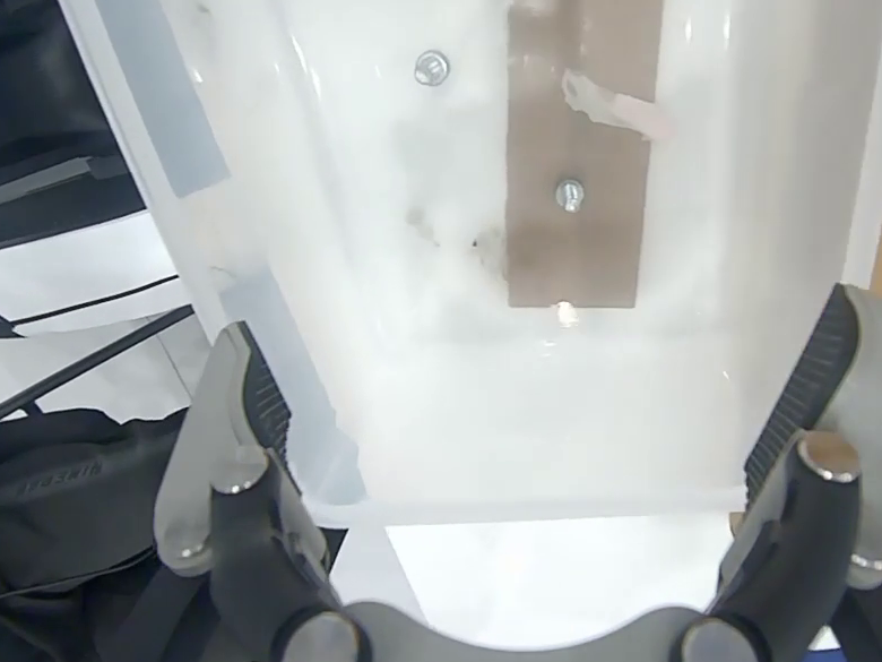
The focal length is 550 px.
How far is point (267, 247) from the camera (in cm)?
24.9
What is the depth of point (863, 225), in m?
0.142
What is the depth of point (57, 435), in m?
0.728
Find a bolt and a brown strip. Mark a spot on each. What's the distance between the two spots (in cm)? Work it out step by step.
Bolt: at (433, 66), depth ≈ 21.3 cm
Brown strip: at (589, 16), depth ≈ 20.4 cm
Offset in the image plane ≈ 6.2 cm
Depth offset = 21.3 − 20.4 = 0.9 cm
Straight-line distance = √(offset in the image plane² + depth offset²) = √(6.2² + 0.9²) = 6.3 cm
